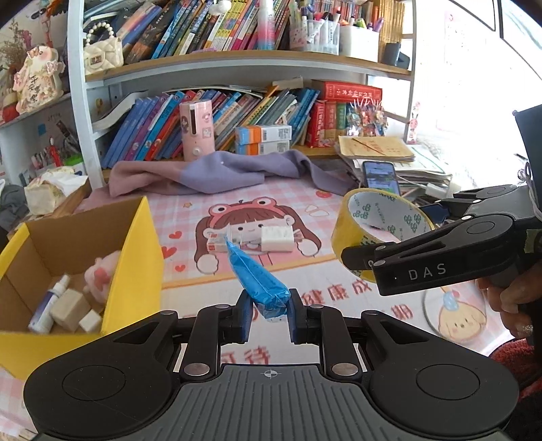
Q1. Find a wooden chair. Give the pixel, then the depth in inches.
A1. No wooden chair in this image

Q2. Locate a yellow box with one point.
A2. 136,251

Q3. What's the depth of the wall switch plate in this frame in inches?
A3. No wall switch plate in this image

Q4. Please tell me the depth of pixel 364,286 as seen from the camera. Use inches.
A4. Around 13.3 inches

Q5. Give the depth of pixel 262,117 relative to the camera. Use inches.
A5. Around 25.7 inches

